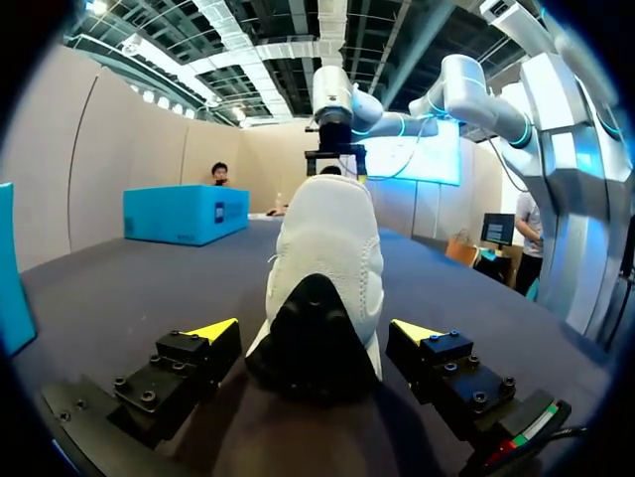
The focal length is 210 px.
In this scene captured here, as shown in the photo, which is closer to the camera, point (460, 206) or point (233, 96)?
point (460, 206)

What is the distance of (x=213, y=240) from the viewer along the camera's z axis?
495 mm

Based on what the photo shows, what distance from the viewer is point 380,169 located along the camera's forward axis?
1938 mm

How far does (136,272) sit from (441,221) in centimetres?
242.6

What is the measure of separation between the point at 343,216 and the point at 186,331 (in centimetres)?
16.1

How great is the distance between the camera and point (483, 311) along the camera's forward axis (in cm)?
20.1

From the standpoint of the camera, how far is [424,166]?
169.9cm

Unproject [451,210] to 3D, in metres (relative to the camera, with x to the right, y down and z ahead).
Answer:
(1.529, -0.372, 1.983)

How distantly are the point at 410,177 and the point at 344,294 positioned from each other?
79.92 inches

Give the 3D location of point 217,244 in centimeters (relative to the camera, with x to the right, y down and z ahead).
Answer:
(-23.5, 0.4, 46.6)

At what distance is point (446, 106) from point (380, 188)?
187.7cm

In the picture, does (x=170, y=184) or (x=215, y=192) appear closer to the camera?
(x=215, y=192)

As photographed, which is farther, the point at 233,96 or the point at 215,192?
the point at 233,96

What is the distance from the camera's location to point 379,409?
91 millimetres

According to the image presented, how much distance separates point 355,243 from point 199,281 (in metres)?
0.24

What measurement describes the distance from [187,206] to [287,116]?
5973mm

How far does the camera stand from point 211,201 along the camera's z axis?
18.21 inches

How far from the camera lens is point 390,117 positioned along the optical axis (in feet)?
1.92

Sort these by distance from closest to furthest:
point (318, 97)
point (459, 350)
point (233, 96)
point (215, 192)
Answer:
1. point (459, 350)
2. point (318, 97)
3. point (215, 192)
4. point (233, 96)

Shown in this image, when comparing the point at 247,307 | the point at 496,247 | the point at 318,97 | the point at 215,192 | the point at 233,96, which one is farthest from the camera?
the point at 233,96

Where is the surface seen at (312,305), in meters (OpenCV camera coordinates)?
(-0.002, 0.026, 0.084)

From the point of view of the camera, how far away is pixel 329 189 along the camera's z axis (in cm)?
9.5

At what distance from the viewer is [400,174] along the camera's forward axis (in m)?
1.84
